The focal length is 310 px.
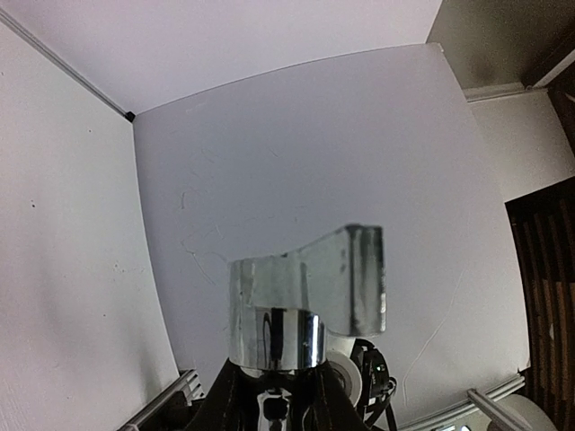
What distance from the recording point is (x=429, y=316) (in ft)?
2.22

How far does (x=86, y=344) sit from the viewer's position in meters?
0.41

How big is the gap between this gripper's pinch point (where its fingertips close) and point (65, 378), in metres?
0.44

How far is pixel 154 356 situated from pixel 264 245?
0.38 meters

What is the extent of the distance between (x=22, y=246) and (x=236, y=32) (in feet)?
2.03

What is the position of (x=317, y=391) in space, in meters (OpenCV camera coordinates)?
(0.009, 0.046, 0.067)

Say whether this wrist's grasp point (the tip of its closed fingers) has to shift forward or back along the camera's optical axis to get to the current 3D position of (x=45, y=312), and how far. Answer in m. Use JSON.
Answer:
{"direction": "forward", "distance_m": 0.249}

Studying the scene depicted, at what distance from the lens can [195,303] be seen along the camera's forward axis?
732 millimetres

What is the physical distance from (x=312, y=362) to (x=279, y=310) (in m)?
0.02

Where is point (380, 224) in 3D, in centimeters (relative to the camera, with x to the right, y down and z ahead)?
(24.8, 3.6, 72.6)

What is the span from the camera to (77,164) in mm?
511

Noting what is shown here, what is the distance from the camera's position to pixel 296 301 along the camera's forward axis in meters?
0.07

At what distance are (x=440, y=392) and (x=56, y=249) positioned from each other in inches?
36.64

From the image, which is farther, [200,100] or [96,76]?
[200,100]

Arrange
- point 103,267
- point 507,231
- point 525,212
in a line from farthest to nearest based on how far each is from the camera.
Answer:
1. point 525,212
2. point 507,231
3. point 103,267

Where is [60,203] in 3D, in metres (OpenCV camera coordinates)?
(-0.383, -0.012, 0.441)

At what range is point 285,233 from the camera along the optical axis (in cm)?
74.7

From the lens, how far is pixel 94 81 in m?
0.63

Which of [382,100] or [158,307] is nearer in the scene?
[158,307]

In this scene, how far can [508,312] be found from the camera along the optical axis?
2.127 ft

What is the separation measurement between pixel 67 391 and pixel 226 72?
0.81m

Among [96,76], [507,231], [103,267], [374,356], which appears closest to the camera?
[374,356]

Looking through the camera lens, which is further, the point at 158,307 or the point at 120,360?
the point at 158,307

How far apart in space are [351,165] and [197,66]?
47.5 cm

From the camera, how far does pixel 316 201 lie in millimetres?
751

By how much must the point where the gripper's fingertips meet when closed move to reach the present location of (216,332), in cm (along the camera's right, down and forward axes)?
(-16.1, 25.7, 62.7)

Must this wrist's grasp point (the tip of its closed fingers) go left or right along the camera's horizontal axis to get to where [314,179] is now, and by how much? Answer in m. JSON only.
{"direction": "right", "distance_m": 0.087}
